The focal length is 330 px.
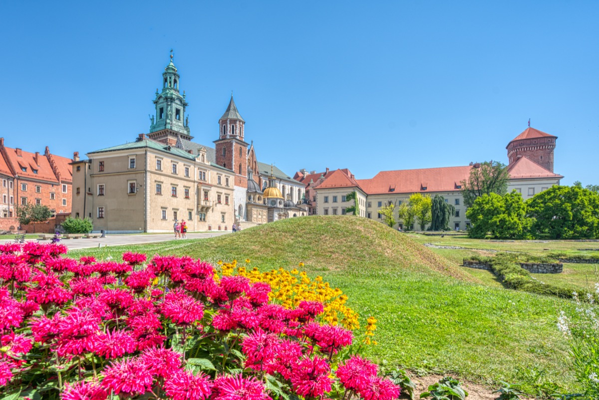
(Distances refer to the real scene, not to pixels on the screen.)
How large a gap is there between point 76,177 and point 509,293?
4808cm

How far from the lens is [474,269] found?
16.7 metres

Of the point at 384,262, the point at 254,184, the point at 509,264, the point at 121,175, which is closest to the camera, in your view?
the point at 384,262

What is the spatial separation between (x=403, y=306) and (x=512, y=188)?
252ft

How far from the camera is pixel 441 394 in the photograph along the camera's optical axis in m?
3.30

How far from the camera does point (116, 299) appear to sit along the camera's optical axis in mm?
2082

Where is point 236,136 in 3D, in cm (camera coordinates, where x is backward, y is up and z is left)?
(-6581, 1257, 1243)

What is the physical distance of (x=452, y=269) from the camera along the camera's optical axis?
1368cm

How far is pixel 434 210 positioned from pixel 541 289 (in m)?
59.3

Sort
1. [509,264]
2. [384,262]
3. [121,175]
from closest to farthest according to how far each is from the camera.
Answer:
[384,262], [509,264], [121,175]

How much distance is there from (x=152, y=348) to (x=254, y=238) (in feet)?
44.4

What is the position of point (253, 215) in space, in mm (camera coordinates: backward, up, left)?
(-65250, -3043, 8982)

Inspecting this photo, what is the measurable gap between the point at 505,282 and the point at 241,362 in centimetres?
1253

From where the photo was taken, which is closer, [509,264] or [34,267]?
[34,267]

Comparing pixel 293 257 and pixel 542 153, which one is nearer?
pixel 293 257

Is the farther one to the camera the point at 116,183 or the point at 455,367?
the point at 116,183

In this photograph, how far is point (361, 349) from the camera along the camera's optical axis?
4.24 meters

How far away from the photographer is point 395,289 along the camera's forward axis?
9.05 meters

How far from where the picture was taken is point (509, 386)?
3557mm

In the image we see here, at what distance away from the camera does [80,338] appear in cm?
150

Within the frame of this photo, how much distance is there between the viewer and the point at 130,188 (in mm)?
39281

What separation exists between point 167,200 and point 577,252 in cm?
4006

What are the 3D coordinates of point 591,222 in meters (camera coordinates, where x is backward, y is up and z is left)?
(-43.31, -3.00, -38.09)
